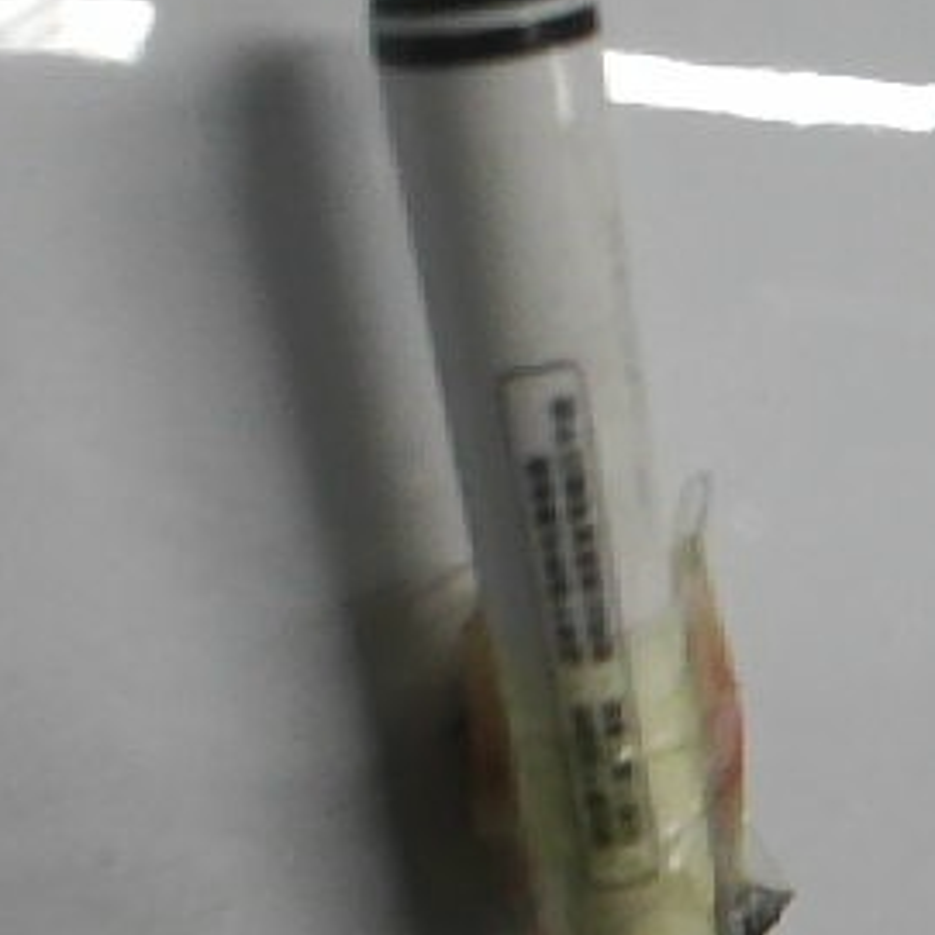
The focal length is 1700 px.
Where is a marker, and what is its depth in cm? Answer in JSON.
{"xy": [481, 29], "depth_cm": 10.9}
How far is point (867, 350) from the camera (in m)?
0.155
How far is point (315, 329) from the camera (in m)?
0.125
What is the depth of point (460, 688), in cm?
14.3
